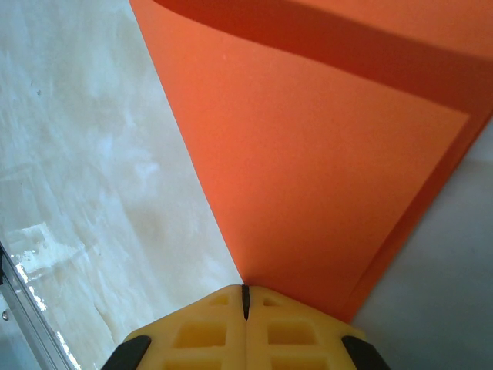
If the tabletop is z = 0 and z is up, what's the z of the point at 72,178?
0 millimetres
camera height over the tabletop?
67 millimetres
